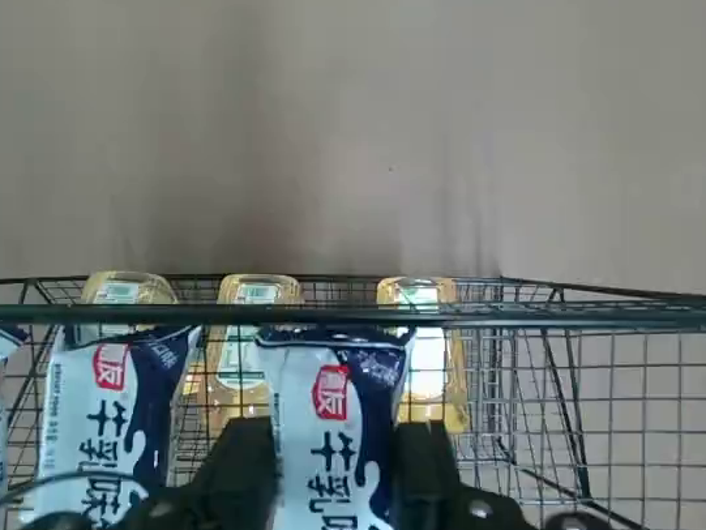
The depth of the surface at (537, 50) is 53.3 cm.
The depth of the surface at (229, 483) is 10.6 cm.
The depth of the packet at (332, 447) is 12.2 cm.
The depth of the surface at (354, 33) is 53.7 cm.
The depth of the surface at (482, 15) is 53.4 cm.
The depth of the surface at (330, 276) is 53.4 cm.
